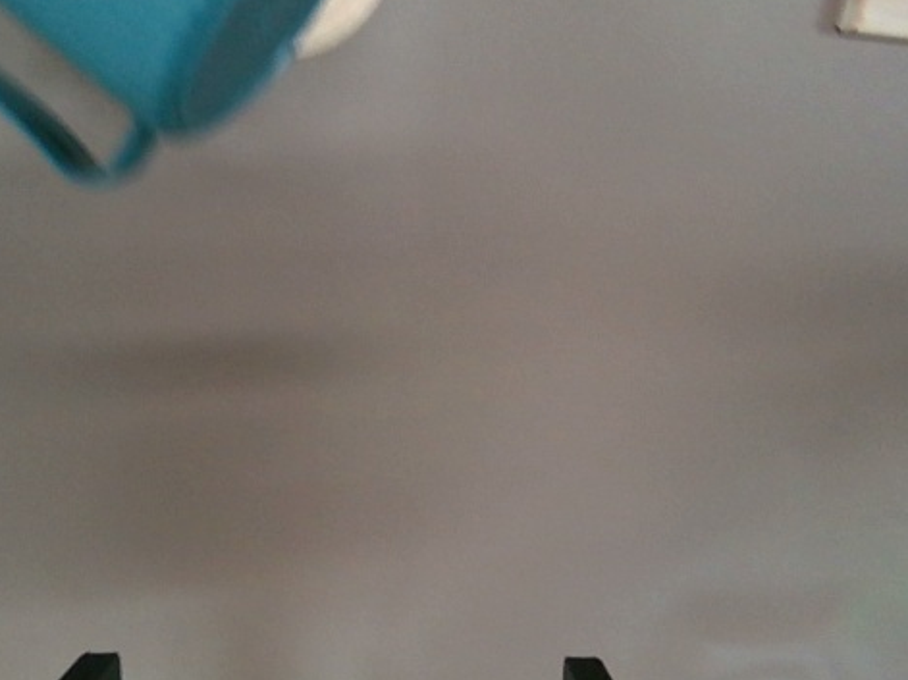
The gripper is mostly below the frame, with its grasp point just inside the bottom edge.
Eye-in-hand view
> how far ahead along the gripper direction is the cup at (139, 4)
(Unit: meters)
0.027
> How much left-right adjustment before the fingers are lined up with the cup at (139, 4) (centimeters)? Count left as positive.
+5.1
